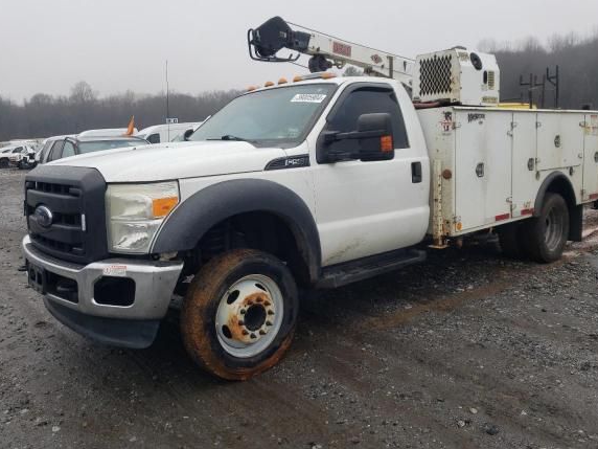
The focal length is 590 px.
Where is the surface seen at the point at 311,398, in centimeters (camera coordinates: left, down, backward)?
(-8, 110, -372)

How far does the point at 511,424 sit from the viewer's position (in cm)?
334

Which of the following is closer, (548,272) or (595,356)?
(595,356)

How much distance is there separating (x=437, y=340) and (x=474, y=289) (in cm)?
164

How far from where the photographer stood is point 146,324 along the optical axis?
11.9ft

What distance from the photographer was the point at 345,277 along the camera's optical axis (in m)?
4.61

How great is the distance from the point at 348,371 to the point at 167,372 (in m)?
1.27

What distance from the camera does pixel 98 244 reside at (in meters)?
3.57

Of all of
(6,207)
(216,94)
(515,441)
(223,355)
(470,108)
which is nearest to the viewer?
(515,441)

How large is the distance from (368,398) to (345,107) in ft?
7.57

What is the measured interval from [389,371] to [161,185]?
1992 mm

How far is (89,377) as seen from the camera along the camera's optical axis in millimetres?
4108

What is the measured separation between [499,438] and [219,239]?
2.18 meters

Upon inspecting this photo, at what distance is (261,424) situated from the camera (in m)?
3.42

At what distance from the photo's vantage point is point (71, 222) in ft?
12.2

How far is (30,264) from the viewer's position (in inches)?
165

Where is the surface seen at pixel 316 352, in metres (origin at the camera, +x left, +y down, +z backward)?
(-0.13, 0.97, -4.46)

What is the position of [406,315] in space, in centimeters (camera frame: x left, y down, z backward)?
(-96, 81, -527)

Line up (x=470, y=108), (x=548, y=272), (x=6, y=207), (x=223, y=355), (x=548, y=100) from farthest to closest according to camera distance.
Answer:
(x=548, y=100)
(x=6, y=207)
(x=548, y=272)
(x=470, y=108)
(x=223, y=355)

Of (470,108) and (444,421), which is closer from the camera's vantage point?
(444,421)

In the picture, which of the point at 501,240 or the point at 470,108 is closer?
the point at 470,108

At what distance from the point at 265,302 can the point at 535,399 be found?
1819 millimetres

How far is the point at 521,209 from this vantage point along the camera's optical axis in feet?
20.8
